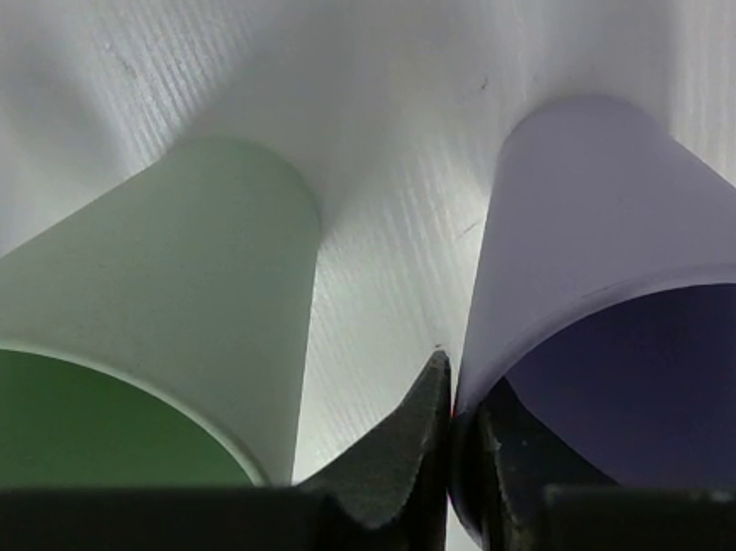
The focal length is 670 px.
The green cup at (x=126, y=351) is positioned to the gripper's left.
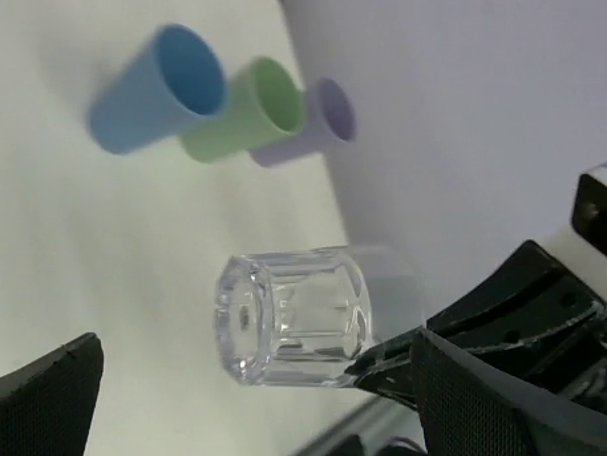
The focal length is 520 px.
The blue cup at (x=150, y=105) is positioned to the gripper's left.
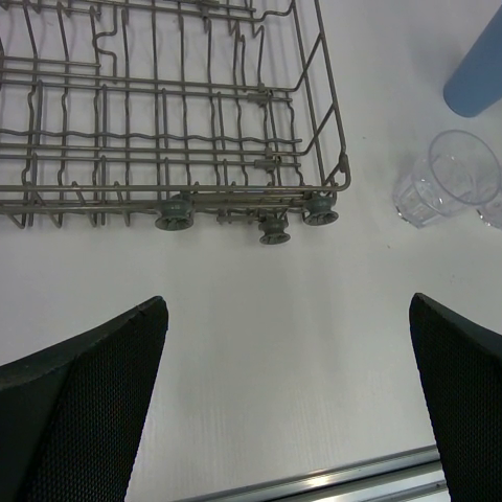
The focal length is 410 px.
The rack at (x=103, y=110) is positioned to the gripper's left.
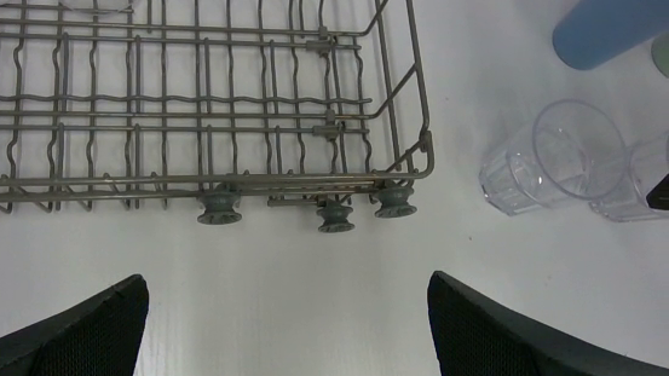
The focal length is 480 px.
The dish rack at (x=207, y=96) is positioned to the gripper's left.
